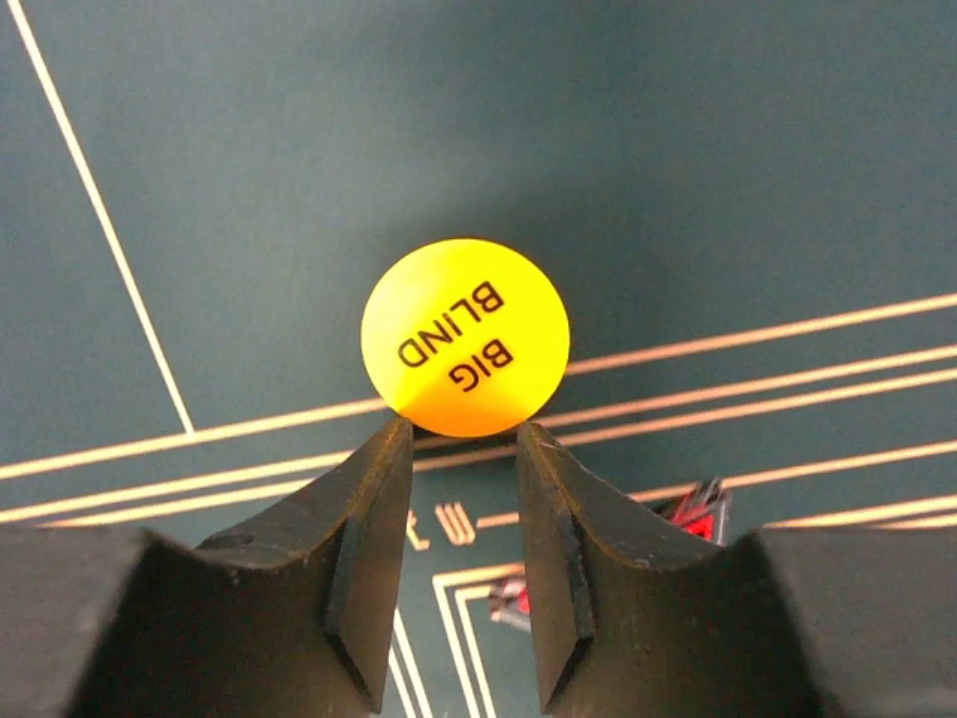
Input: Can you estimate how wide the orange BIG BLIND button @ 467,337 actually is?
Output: 0.048 m
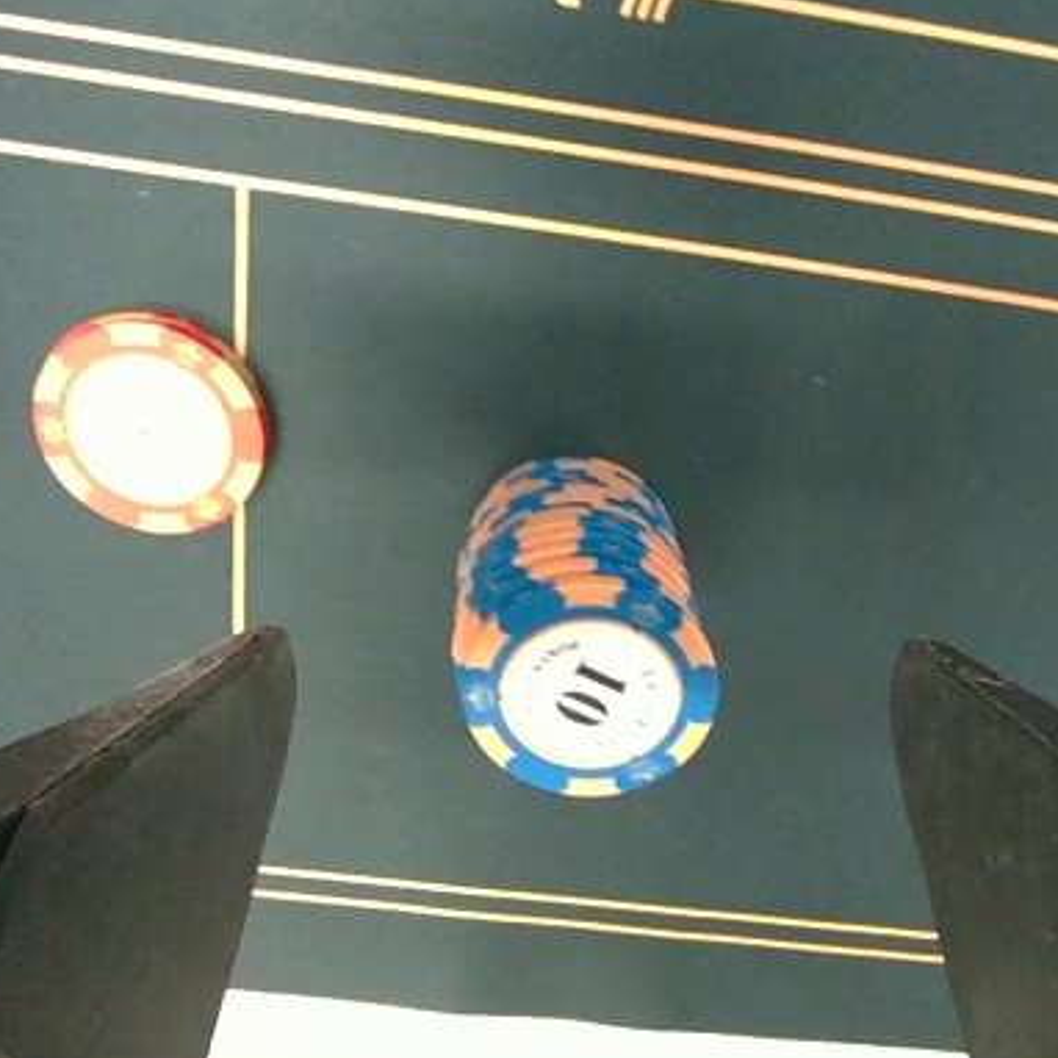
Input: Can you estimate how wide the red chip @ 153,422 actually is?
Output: 0.041 m
